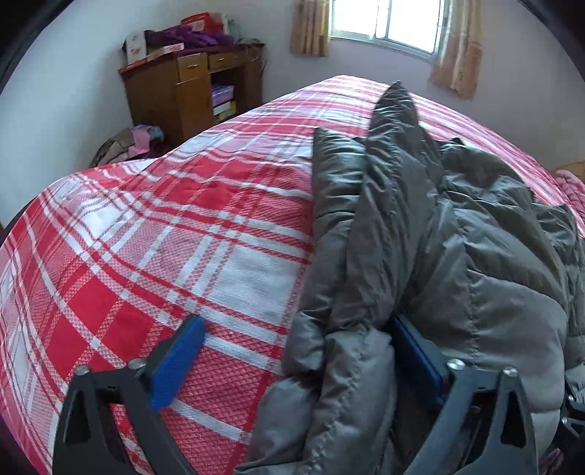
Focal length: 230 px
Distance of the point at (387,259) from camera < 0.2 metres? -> yes
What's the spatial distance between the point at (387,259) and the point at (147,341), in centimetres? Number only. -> 13.1
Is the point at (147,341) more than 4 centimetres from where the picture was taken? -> yes
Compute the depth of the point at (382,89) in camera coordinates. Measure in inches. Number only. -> 27.3
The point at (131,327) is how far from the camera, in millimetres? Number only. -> 102
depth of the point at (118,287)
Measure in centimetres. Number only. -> 11.8
